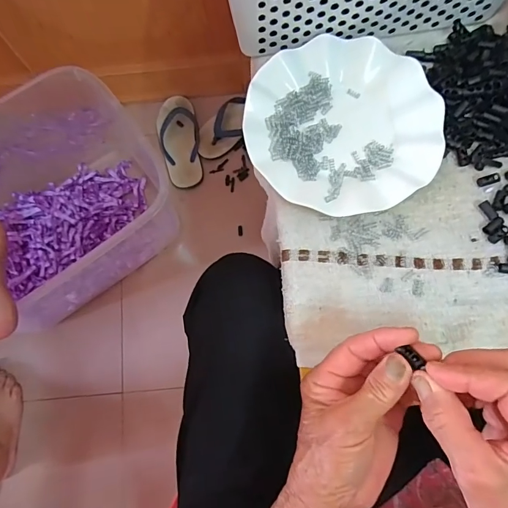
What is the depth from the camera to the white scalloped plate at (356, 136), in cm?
37.7
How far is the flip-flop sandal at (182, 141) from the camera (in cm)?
92.3
